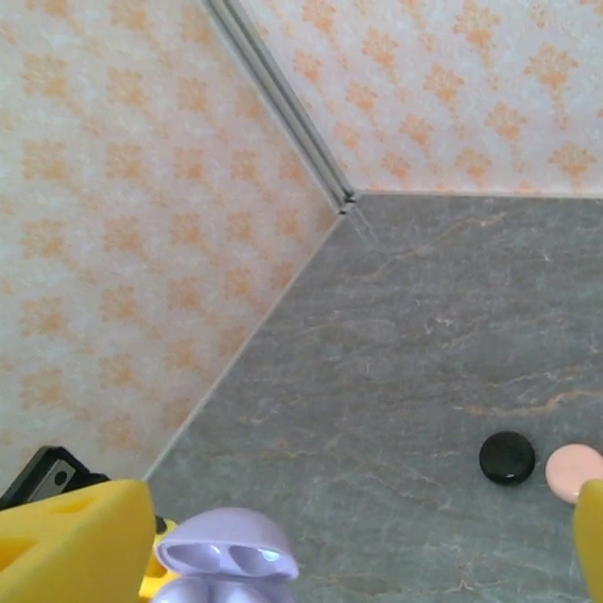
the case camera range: 16.0 cm
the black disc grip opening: 4.8 cm
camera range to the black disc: 45.1 cm
